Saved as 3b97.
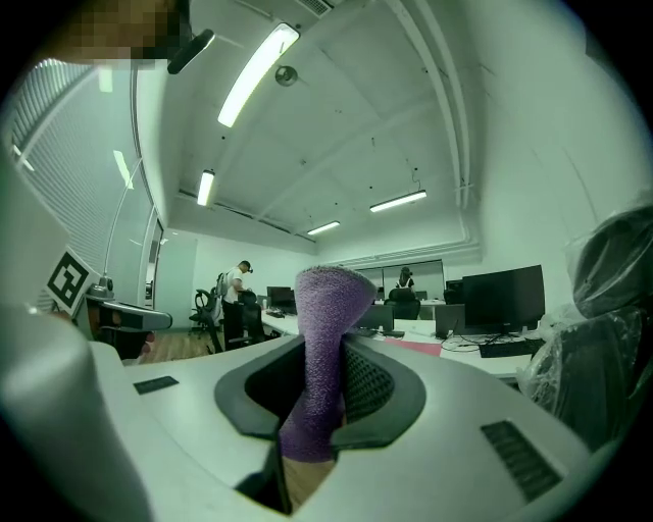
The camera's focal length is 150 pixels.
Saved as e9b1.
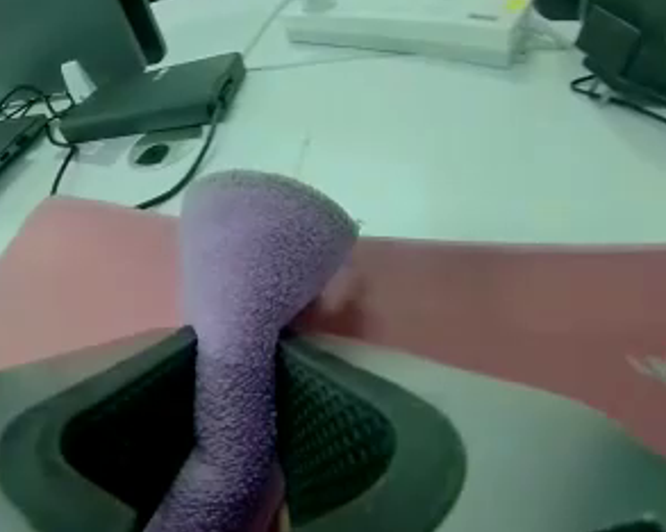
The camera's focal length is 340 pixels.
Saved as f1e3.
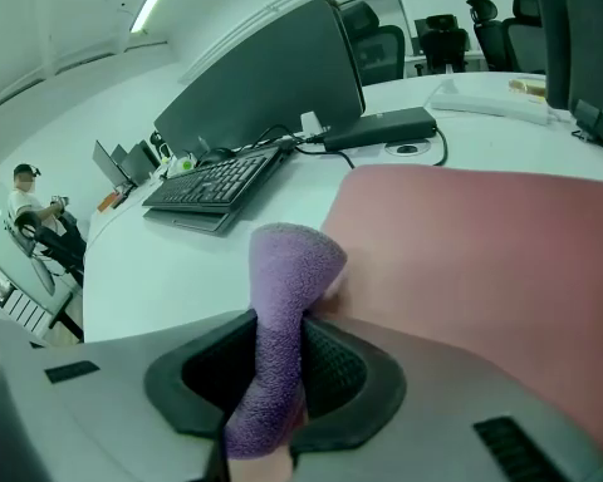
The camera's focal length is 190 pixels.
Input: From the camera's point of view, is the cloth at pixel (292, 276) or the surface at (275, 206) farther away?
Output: The surface at (275, 206) sits farther back.
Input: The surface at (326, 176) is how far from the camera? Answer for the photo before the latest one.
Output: Maybe 0.19 m.
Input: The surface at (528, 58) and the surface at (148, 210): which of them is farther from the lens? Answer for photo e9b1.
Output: The surface at (528, 58), I'd say.
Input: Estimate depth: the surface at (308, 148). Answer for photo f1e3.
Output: Estimated at 0.35 m.
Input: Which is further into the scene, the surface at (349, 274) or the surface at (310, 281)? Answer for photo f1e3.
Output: My answer is the surface at (349, 274).
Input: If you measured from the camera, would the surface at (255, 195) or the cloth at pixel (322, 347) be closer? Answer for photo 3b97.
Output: Looks like the cloth at pixel (322, 347).
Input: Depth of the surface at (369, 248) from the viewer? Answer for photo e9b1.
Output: I'd estimate 0.16 m.
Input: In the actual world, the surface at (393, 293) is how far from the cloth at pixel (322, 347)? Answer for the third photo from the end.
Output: roughly 2.22 m
